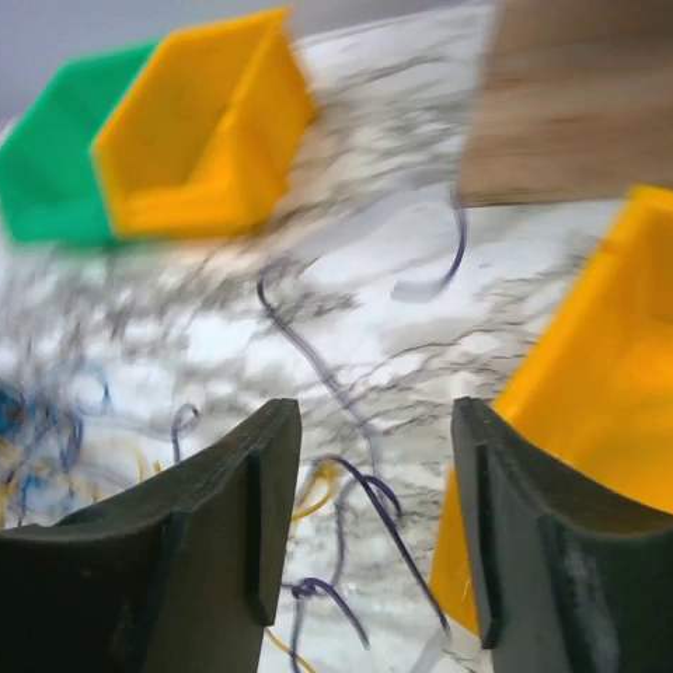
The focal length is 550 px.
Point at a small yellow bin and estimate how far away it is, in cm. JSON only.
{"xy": [192, 153], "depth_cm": 47.7}
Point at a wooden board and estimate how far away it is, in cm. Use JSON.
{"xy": [607, 97], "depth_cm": 34.6}
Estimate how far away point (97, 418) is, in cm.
36.6
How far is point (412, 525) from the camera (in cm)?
25.7
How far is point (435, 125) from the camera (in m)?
0.410
